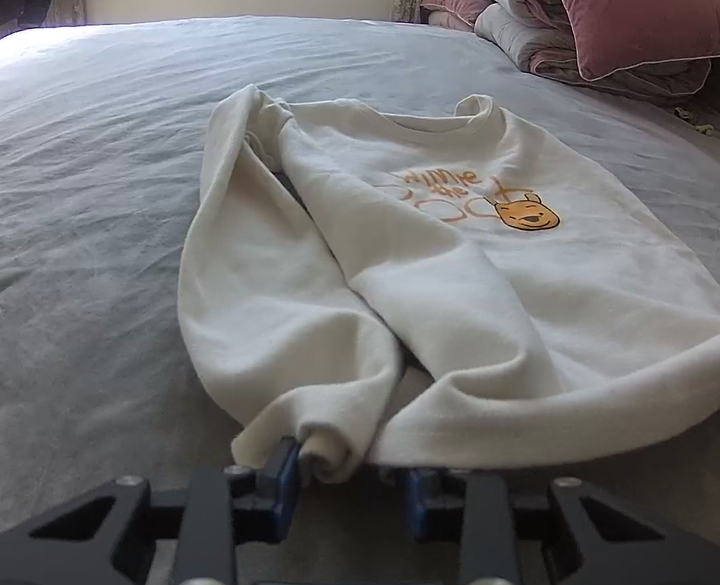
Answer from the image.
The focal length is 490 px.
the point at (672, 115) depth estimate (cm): 85.0
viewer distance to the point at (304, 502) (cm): 15.5
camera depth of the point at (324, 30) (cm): 108.3
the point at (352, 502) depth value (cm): 15.7
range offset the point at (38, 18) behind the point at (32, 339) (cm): 147.4
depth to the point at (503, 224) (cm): 32.9
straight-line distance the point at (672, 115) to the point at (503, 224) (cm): 84.2
